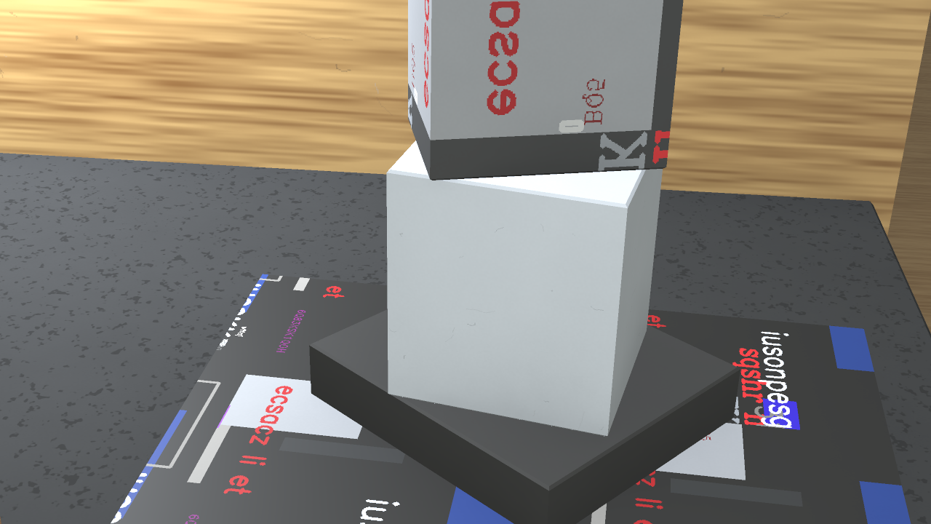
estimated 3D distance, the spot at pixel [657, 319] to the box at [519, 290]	13.4cm
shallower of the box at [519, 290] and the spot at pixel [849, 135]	the box at [519, 290]
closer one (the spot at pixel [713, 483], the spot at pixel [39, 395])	the spot at pixel [713, 483]
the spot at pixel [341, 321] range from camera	49.3cm
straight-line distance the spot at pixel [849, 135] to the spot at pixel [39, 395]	40.2cm
